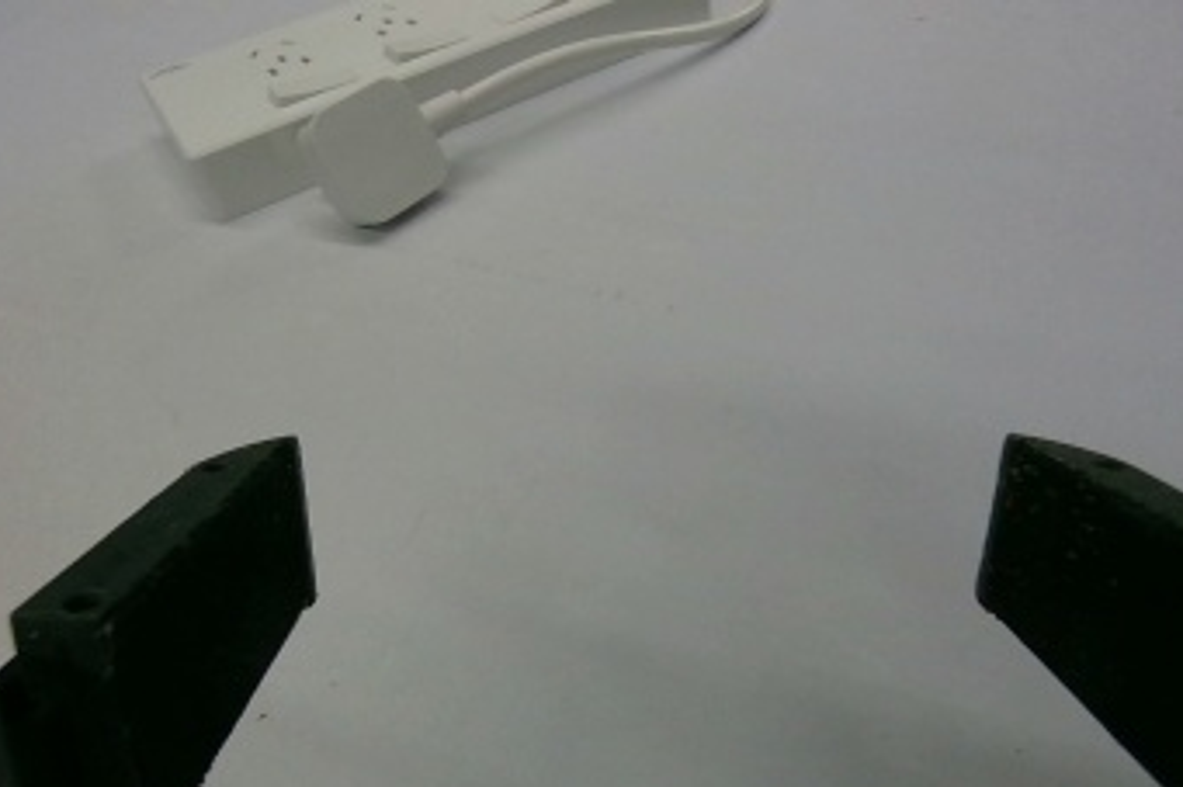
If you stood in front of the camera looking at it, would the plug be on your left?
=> no
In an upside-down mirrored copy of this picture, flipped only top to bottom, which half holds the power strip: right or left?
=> left
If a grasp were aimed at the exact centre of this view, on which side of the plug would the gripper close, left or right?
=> right
